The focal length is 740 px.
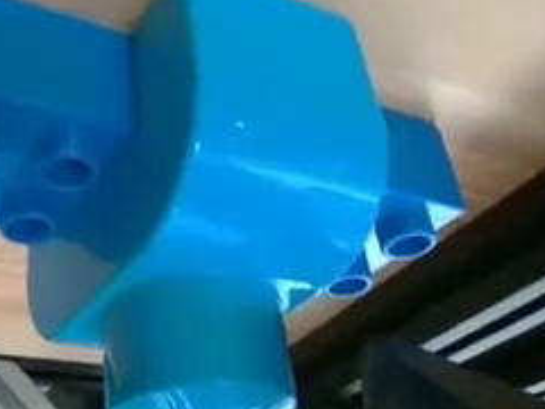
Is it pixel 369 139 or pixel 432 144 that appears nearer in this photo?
pixel 369 139

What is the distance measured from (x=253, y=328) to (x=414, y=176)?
0.046 meters

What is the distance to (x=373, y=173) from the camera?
0.104 metres

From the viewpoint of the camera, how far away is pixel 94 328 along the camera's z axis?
109 millimetres

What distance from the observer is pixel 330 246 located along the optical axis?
105mm

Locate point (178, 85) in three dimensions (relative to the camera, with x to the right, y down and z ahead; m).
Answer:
(-0.012, -0.015, 0.096)

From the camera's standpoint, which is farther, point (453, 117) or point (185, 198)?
point (453, 117)

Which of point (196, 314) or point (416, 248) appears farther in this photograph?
point (416, 248)

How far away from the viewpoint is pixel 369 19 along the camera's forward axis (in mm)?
119

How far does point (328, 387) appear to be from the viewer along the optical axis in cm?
21.4

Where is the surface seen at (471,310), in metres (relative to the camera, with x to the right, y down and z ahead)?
(0.043, 0.024, 0.177)

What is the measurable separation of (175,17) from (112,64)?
13 millimetres

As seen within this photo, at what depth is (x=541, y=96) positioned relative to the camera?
0.144m

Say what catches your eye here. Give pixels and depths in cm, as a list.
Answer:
- glossy blue plastic block (221, 203): 9.4 cm

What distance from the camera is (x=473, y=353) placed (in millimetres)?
198

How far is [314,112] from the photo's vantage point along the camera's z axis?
102 millimetres

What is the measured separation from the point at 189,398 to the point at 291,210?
0.092ft

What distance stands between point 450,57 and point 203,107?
55 mm
